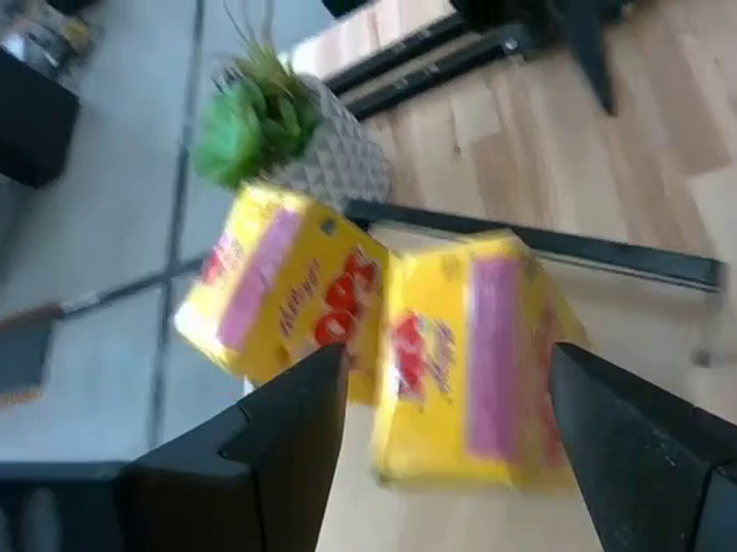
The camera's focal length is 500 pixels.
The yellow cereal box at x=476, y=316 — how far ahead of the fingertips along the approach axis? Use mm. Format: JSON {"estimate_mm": 25}
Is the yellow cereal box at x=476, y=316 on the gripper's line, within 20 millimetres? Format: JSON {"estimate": true}
